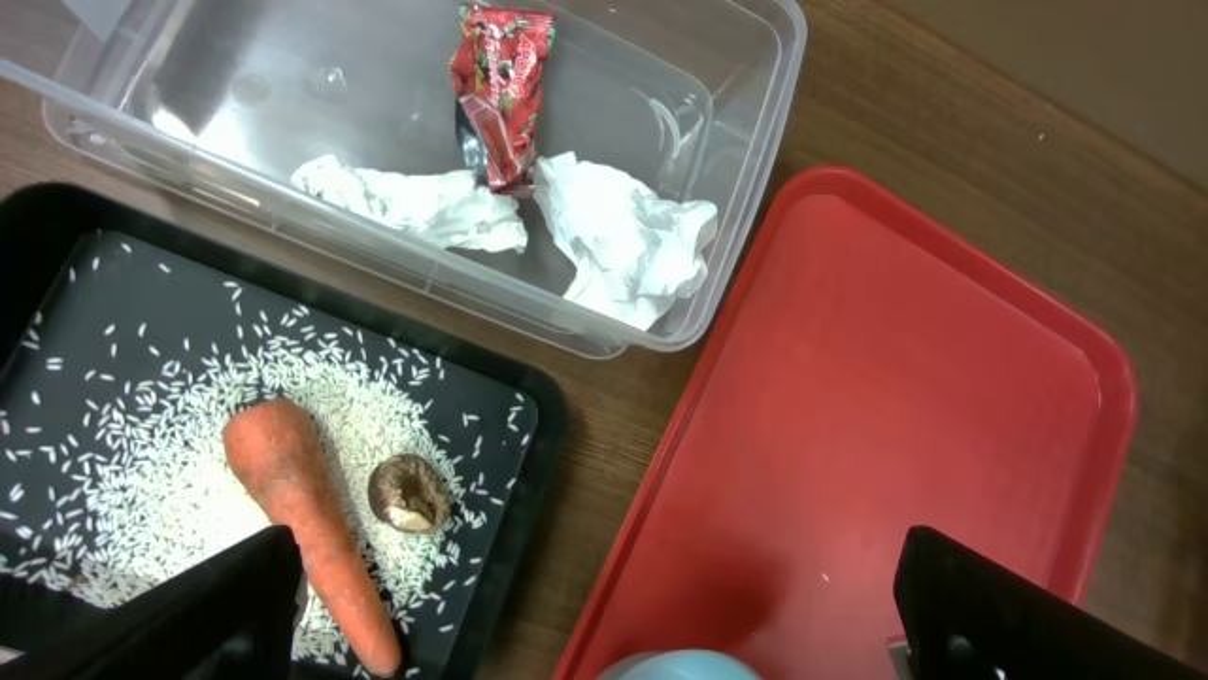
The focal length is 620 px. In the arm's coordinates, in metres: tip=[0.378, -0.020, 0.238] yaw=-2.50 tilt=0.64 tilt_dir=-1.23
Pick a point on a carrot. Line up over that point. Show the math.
Carrot: pixel (274, 452)
Spot straight below the gripper: (503, 467)
Offset right in the picture ≈ -0.106 m
Offset up in the picture ≈ 0.008 m
Picture right, in the arm's axes = (cos(yaw), sin(yaw)) = (cos(-2.50), sin(-2.50)) = (-0.801, -0.598)
Picture up, in the arm's axes = (-sin(yaw), cos(yaw)) = (0.598, -0.801)
Move = offset right × picture right + offset up × picture up = -0.106 × (-0.801, -0.598) + 0.008 × (0.598, -0.801) = (0.090, 0.057) m
Goal = tip + move = (0.378, -0.020) + (0.090, 0.057) = (0.468, 0.037) m
Length of the move = √(0.090² + 0.057²) = 0.107 m
Lined up before moving (within 0.02 m)? 0.107 ≥ 0.02, so no
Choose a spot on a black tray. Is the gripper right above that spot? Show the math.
Black tray: pixel (65, 227)
Spot straight below the gripper: (503, 467)
Offset right in the picture ≈ -0.216 m
Offset up in the picture ≈ 0.114 m
Picture right, in the arm's axes = (cos(yaw), sin(yaw)) = (cos(-2.50), sin(-2.50)) = (-0.801, -0.598)
Picture up, in the arm's axes = (-sin(yaw), cos(yaw)) = (0.598, -0.801)
Move = offset right × picture right + offset up × picture up = -0.216 × (-0.801, -0.598) + 0.114 × (0.598, -0.801) = (0.241, 0.038) m
Goal = tip + move = (0.378, -0.020) + (0.241, 0.038) = (0.619, 0.018) m
Length of the move = √(0.241² + 0.038²) = 0.244 m
Lined up (within 0.02 m)? 0.244 ≥ 0.02, so no
